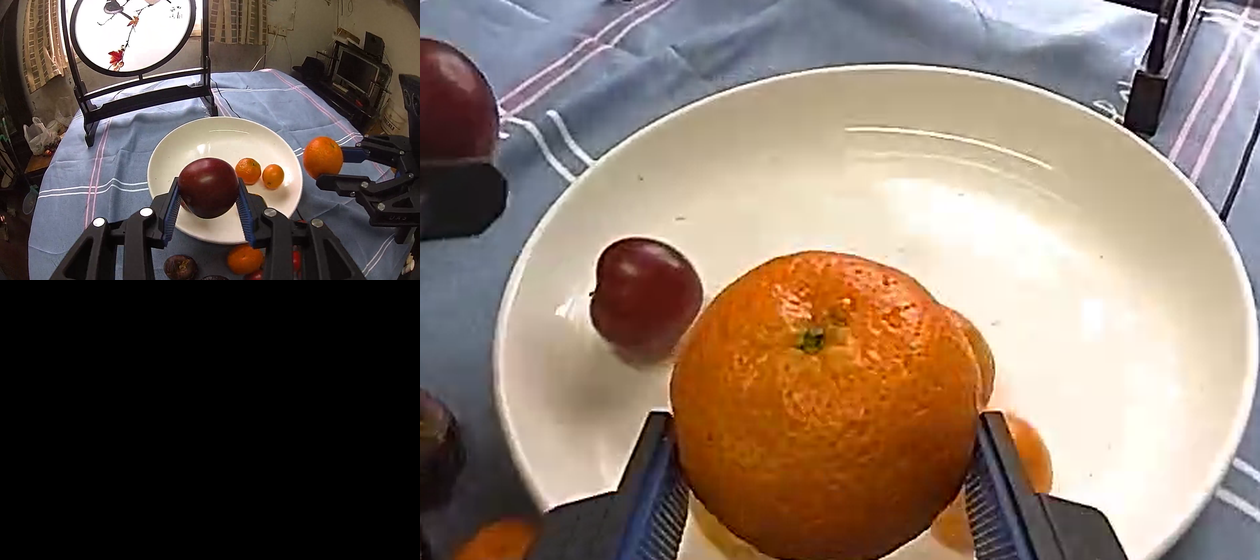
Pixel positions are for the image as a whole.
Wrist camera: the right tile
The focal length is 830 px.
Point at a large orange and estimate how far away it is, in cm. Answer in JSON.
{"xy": [825, 406], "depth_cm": 10.0}
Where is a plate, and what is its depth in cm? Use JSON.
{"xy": [1094, 223], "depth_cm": 31.2}
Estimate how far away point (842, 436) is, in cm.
9.9
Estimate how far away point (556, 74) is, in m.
0.442
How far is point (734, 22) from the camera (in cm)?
46.0
